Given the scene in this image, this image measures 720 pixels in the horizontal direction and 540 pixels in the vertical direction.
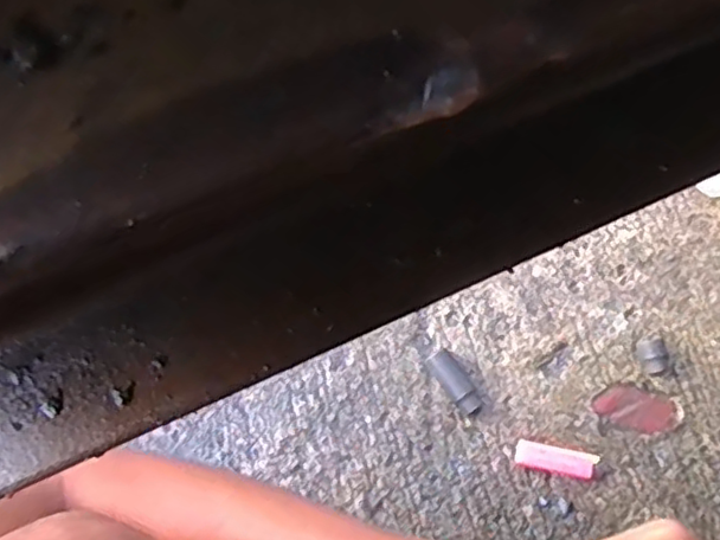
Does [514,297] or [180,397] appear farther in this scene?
[514,297]

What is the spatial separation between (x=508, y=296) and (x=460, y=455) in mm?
163

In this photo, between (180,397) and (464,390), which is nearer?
(180,397)

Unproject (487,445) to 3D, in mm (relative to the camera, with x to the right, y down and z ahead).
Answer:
(119, 164, 682)

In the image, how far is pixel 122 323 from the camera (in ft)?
0.517

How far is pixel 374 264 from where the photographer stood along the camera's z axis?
0.517 ft

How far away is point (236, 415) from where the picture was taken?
2.333 feet

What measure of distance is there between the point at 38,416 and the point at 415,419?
1.873ft

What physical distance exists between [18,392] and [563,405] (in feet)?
1.989

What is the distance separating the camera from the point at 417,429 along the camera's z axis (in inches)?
27.42

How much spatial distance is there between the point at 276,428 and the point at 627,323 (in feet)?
1.161

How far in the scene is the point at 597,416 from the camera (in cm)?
68.5

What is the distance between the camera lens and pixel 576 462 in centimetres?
66.3

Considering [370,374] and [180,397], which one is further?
[370,374]

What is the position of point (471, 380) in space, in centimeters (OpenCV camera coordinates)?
(10.7, 10.6, 70.3)

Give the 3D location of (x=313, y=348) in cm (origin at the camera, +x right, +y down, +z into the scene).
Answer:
(-1.0, 1.6, 15.3)

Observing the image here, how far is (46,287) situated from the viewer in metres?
0.154

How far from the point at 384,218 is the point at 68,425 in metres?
0.078

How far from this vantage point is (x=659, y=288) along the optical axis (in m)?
0.721

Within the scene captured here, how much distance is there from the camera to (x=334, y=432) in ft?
2.301
